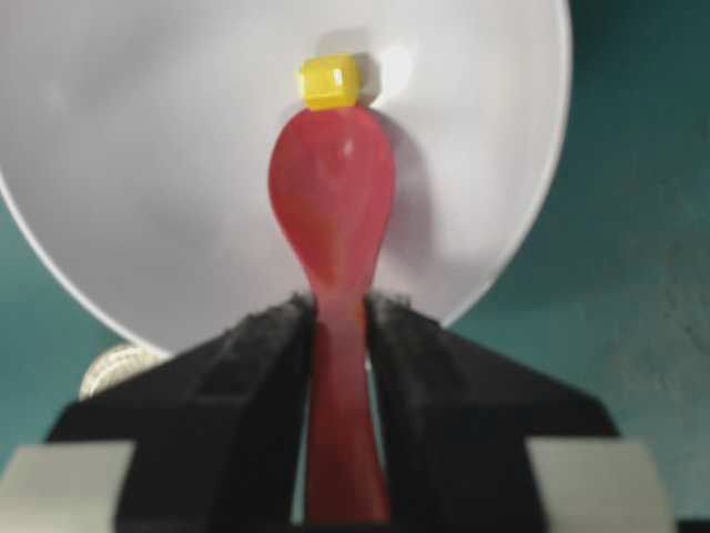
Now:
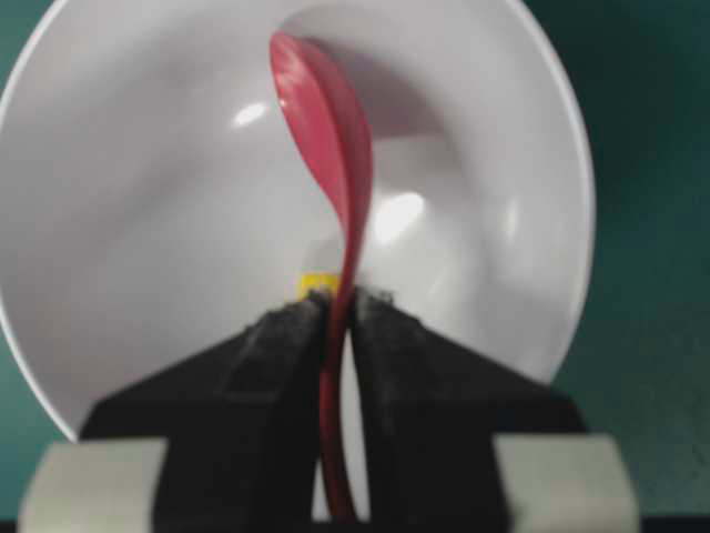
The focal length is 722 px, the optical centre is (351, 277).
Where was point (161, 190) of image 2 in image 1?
[153, 30]
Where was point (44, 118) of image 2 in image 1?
out of view
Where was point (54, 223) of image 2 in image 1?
[46, 69]
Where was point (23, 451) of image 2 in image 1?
[36, 283]
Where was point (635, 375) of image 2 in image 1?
[621, 227]
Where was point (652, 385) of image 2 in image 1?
[637, 237]
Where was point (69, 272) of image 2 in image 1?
[65, 119]
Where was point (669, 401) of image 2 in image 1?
[652, 252]
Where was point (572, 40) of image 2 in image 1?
out of view
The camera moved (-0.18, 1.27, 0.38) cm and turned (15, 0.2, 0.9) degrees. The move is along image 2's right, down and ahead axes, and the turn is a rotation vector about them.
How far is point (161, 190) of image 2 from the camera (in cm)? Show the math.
Match in image 1: (153, 30)
Lens distortion: small
Corrected for the turn = (153, 30) rotated by (-15, -0.2, -0.9) degrees = (158, 231)
Disparity in y = 231 - 190 = 41 px
Pixels from centre = 231 - 277 = -46 px
Depth = (focal length * move down - pixels from centre * move ahead) / disparity = (722 * 1.27 - (-46) * 0.38) / 41 = (916.94 - (-17.48)) / 41 = 934.42 / 41 = 22.8 cm
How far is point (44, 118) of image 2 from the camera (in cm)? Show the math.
Match in image 1: out of view, so can't triangulate
Depth by eye ≈ 19.6 cm
